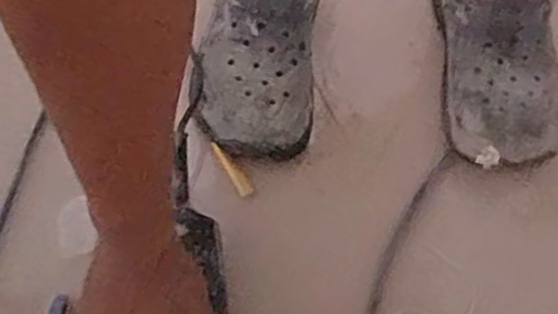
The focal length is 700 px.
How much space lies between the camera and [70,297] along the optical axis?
548 mm

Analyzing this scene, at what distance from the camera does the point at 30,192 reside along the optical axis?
0.589 meters

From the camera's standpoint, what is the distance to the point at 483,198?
599 mm

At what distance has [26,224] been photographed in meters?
0.575

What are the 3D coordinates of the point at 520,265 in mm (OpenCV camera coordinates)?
(197, 88, 578)

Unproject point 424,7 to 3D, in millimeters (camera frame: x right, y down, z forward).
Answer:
(148, -153, 706)

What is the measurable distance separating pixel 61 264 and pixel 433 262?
30.1 cm

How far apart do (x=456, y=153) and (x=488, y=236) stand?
0.248 feet

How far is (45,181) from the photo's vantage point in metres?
0.593

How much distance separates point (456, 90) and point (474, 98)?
19 millimetres

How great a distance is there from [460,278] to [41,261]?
337mm

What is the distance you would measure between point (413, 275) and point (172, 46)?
1.091ft

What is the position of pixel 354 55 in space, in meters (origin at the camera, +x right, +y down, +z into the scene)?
(0.074, -0.100, 0.678)

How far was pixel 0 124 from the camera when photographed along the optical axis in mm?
657

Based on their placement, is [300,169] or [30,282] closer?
[30,282]

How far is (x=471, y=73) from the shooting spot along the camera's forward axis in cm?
60.9

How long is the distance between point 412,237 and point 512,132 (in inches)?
4.79

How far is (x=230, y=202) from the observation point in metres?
0.596

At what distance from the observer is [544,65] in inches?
24.48
